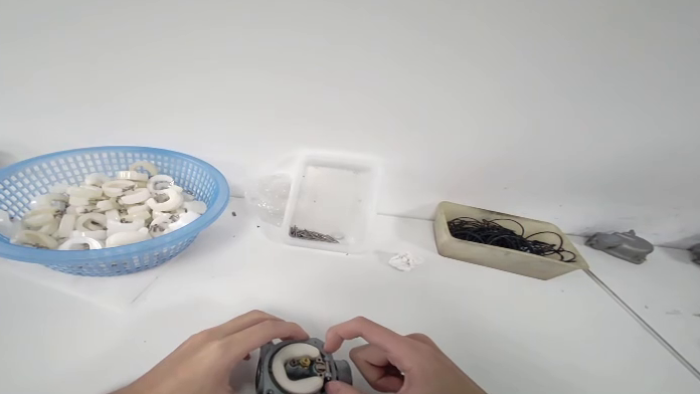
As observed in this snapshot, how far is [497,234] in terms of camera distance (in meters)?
0.541

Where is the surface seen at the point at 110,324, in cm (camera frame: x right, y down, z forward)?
(-23.3, 16.8, 26.0)

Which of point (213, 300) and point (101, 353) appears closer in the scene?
point (101, 353)

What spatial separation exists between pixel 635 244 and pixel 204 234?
2.190ft

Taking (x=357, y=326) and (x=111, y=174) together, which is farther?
(x=111, y=174)

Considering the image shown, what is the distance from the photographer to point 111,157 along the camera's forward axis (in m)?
0.401

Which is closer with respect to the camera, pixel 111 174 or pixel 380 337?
pixel 380 337

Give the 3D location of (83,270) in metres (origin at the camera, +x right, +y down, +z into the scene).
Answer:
(-0.272, 0.101, 0.268)

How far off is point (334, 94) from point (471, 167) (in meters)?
0.555

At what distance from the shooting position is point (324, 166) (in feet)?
1.612

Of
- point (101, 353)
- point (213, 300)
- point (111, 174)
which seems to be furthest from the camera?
point (111, 174)

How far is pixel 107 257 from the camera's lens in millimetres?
251

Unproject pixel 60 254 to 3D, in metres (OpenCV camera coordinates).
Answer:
(-0.253, 0.068, 0.225)

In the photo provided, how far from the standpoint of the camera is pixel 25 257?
21.3 cm

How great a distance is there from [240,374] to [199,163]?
1.098 feet

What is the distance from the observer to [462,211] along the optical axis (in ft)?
1.857

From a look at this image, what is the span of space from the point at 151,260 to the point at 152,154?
0.226 meters

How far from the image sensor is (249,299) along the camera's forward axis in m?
0.336

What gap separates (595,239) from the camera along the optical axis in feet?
2.103

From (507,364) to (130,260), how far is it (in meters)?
0.412

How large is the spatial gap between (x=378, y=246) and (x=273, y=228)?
0.158m

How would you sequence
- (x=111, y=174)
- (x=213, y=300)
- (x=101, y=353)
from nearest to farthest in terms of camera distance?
(x=101, y=353) < (x=213, y=300) < (x=111, y=174)

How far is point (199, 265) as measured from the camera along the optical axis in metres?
0.361
